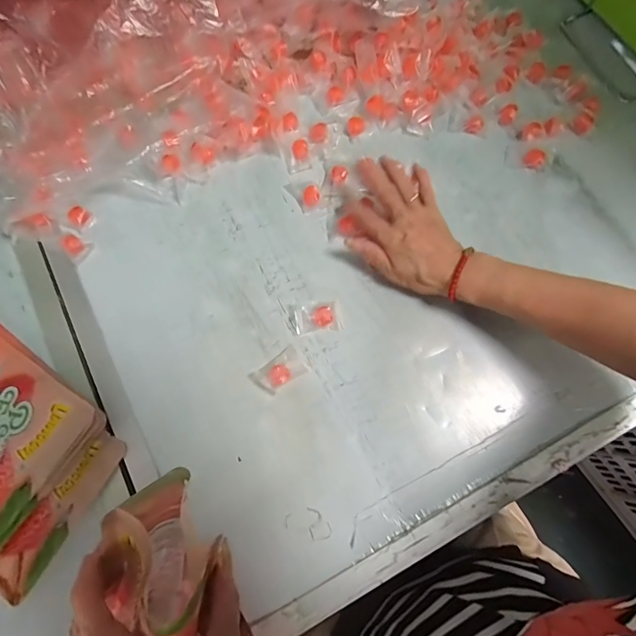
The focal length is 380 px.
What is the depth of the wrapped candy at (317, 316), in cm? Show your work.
Opposite edges: (286, 322), (339, 312)
True span ≈ 5.6 cm
Apparent span = √((339 − 286)² + (322 − 312)²) = 54 px
Distance from the camera = focal length × true span ÷ apparent span = 380 × 5.6 ÷ 54 = 39.4 cm
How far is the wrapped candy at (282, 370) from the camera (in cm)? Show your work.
Opposite edges: (257, 386), (302, 354)
True span ≈ 5.6 cm
Apparent span = √((302 − 257)² + (386 − 354)²) = 55 px
Distance from the camera = focal length × true span ÷ apparent span = 380 × 5.6 ÷ 55 = 38.7 cm
